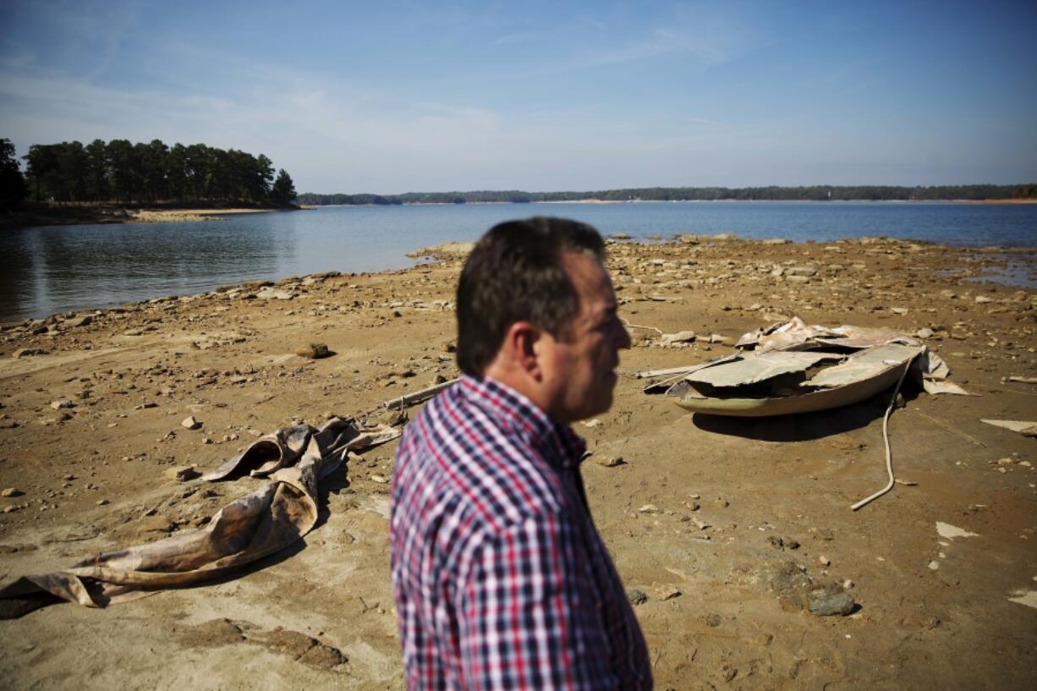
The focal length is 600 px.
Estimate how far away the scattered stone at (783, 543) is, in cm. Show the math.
Opposite edges: (766, 540), (800, 546)
Physical span ≈ 22.5 cm
Span in pixels = √((800 - 766)² + (546 - 540)²) = 35 px
Distance from the camera = focal length · physical span / span in pixels = 600 · 22.5 / 35 = 385.7 cm
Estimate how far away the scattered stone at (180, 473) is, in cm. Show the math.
Opposite edges: (163, 474), (202, 474)
Physical span ≈ 31.8 cm
Span in pixels = 202 - 163 = 39 px
Distance from the camera = focal length · physical span / span in pixels = 600 · 31.8 / 39 = 489.2 cm
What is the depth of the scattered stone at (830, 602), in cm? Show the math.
Opposite edges: (808, 603), (858, 604)
Physical span ≈ 27.1 cm
Span in pixels = √((858 - 808)² + (604 - 603)²) = 50 px
Distance from the camera = focal length · physical span / span in pixels = 600 · 27.1 / 50 = 325.2 cm
